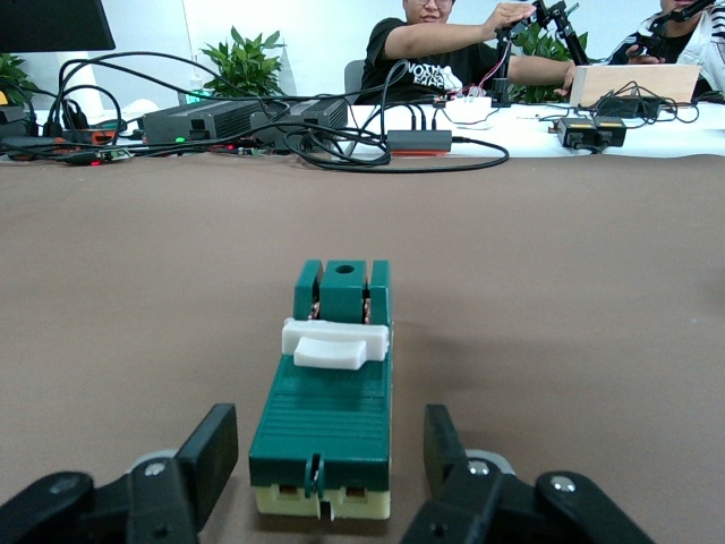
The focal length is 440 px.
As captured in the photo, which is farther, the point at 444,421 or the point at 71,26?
the point at 71,26

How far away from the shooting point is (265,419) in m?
0.145

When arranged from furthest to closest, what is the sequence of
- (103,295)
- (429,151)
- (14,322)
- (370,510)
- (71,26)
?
(71,26), (429,151), (103,295), (14,322), (370,510)

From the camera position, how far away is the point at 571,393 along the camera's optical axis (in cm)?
19.4

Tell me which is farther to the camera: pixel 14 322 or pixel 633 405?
pixel 14 322

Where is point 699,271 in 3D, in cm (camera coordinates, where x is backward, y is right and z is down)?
(-29.2, 22.4, -0.4)

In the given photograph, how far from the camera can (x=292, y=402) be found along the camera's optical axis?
5.96 inches

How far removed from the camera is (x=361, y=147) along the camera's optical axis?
653 millimetres

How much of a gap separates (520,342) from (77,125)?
2.664ft

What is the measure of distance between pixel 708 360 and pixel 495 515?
175mm

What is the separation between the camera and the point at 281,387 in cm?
15.8

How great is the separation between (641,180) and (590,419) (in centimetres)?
40.2

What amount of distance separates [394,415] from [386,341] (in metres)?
0.041

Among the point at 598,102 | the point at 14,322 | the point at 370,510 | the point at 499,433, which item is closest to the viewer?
the point at 370,510

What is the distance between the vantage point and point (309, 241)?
35.3 centimetres

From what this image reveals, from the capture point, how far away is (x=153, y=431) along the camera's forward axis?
0.594 feet

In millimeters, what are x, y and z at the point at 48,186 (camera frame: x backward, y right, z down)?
(-520, -379, -108)

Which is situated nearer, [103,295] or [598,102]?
[103,295]

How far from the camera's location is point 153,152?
643 mm

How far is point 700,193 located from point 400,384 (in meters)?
0.421

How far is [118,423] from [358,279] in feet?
0.391

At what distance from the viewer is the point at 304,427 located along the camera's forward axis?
14.2 cm

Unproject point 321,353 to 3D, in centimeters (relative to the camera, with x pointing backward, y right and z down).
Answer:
(-14.7, -1.5, 2.5)
